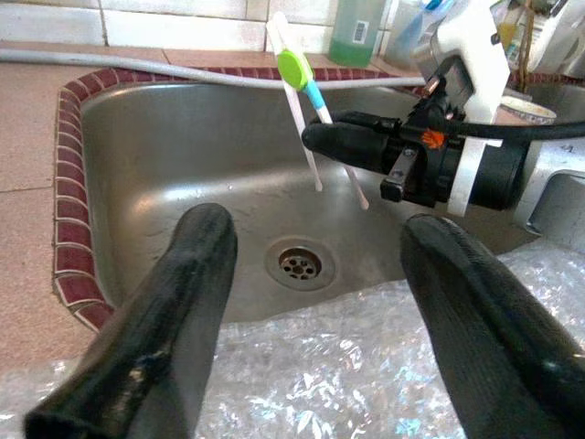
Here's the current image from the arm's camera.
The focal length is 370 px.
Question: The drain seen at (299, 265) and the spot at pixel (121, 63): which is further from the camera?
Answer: drain seen at (299, 265)

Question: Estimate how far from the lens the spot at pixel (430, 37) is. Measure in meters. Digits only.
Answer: 0.195

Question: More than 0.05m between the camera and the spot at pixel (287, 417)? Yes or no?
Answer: yes

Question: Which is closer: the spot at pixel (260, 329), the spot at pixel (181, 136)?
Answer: spot at pixel (260, 329)

